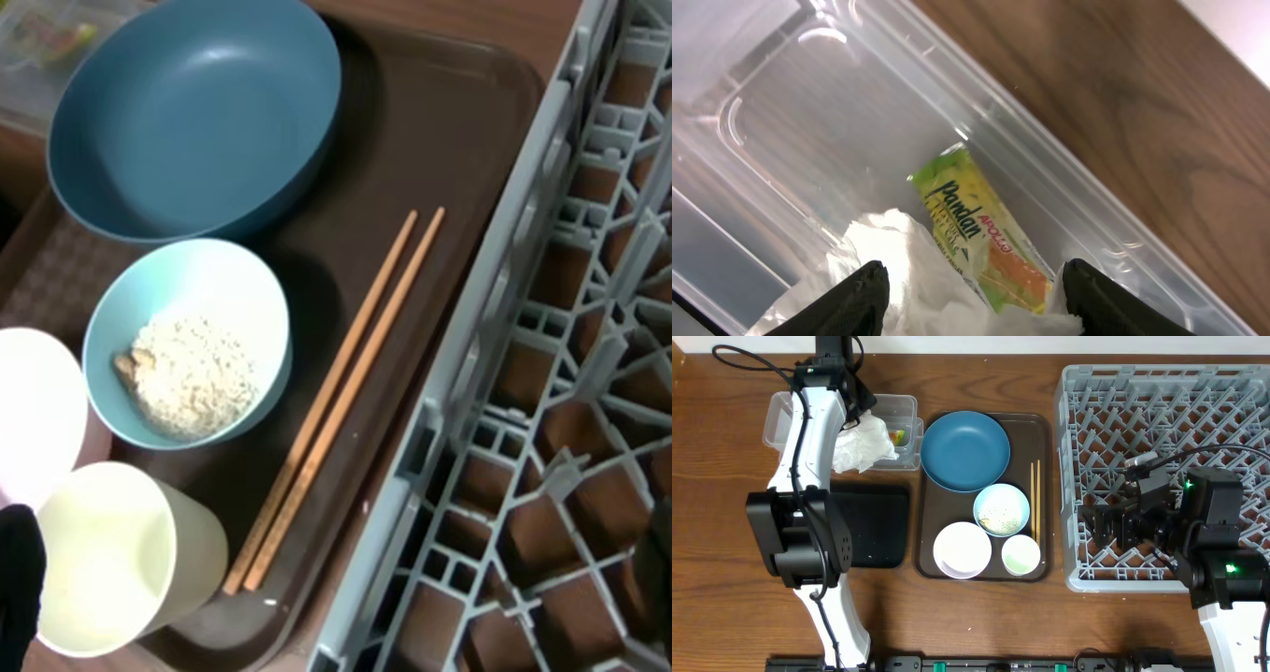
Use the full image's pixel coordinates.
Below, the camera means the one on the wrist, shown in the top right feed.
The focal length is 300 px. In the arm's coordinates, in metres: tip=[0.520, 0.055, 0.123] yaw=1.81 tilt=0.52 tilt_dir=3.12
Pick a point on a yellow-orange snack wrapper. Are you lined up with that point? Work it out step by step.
Yellow-orange snack wrapper: at (985, 237)
Going straight down, the gripper lands at: (949, 231)
Gap right in the image: about 0.022 m
Gap up in the image: about -0.003 m
Image right, in the arm's axes = (cos(yaw), sin(yaw)) = (cos(1.81), sin(1.81)) = (-0.237, 0.972)
Image up, in the arm's axes = (-sin(yaw), cos(yaw)) = (-0.972, -0.237)
Move = gap right * image right + gap up * image up = 0.022 * (-0.237, 0.972) + (-0.003) * (-0.972, -0.237) = (-0.002, 0.022) m
Goal = tip + move = (0.520, 0.055) + (-0.002, 0.022) = (0.518, 0.077) m
Distance to move = sqrt((-0.002)^2 + 0.022^2) = 0.022 m
Lined up (within 0.02 m)? 0.022 >= 0.02, so no
